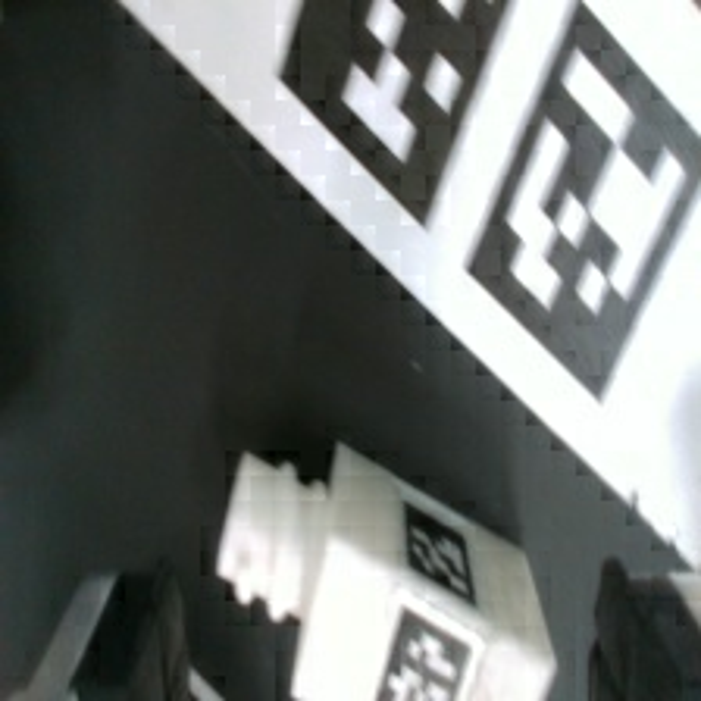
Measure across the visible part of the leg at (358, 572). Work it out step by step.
True size ≈ 9.1 cm
Edge pixels: (220, 572), (530, 572)
Size in the image = 530 - 220 = 310 px
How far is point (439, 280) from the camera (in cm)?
14.3
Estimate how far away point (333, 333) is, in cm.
14.6
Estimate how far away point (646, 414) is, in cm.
14.9
